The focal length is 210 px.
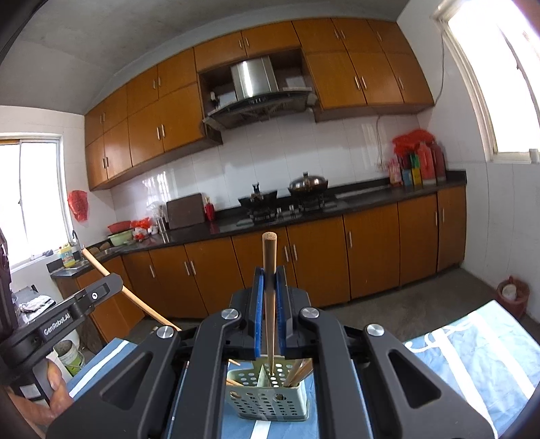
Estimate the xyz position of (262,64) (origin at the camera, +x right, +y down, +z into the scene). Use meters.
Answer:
(-0.061, -1.279, 1.392)

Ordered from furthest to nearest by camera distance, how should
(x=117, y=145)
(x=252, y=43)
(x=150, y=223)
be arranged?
(x=150, y=223) > (x=117, y=145) > (x=252, y=43)

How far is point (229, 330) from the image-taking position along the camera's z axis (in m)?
0.073

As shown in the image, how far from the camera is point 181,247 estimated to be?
146.3 centimetres

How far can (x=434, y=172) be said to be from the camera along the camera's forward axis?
4.365 feet

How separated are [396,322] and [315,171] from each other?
1.406 metres

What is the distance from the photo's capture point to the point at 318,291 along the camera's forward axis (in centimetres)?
143.1

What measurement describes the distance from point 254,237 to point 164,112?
52.19 inches

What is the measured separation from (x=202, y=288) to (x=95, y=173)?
5.749ft

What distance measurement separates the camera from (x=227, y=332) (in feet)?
0.235

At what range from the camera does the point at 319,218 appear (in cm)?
132.1

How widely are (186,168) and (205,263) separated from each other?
1.033 m

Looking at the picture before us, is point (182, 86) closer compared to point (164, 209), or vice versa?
point (182, 86)

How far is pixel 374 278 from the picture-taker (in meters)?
1.368

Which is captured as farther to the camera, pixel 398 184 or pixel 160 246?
pixel 398 184

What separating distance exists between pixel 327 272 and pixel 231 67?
5.964ft

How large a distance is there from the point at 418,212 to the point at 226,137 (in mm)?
1760

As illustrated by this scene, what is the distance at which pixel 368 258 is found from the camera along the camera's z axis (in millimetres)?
1341

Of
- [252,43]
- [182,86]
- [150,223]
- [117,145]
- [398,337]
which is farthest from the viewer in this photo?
[150,223]

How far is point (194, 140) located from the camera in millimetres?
1515

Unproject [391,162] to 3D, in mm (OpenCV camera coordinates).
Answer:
(1111, -523, 1649)

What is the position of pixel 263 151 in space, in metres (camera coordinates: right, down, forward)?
(-0.057, -0.614, 1.837)

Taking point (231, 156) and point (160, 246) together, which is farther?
point (231, 156)
